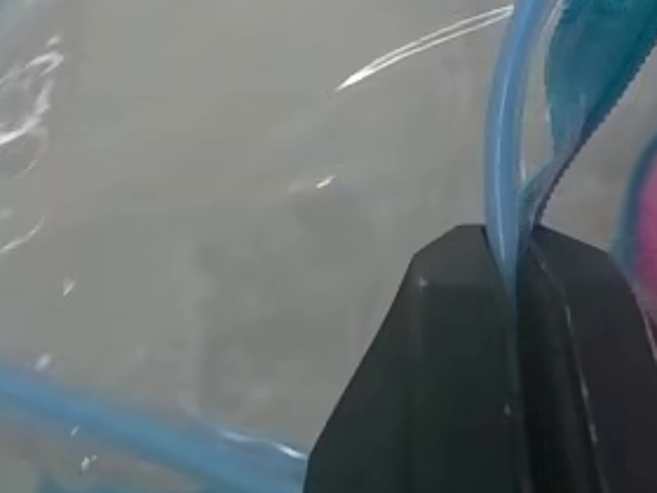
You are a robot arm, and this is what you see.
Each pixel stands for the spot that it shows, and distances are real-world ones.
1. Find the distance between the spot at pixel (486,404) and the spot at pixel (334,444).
approx. 1.1 cm
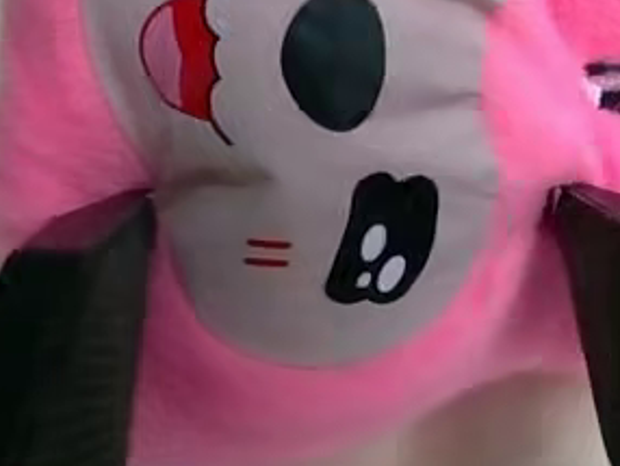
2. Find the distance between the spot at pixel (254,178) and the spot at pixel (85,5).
approx. 2.5 cm
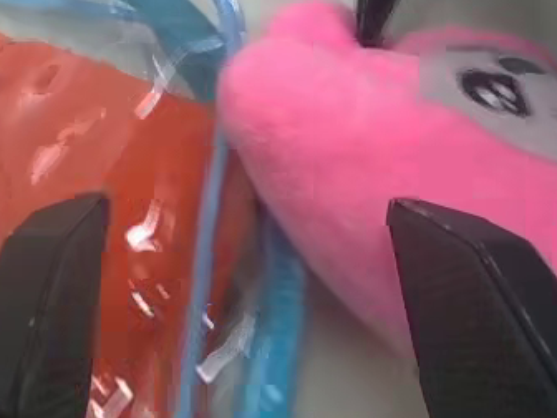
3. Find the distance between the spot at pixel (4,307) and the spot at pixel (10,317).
approx. 0.2 cm
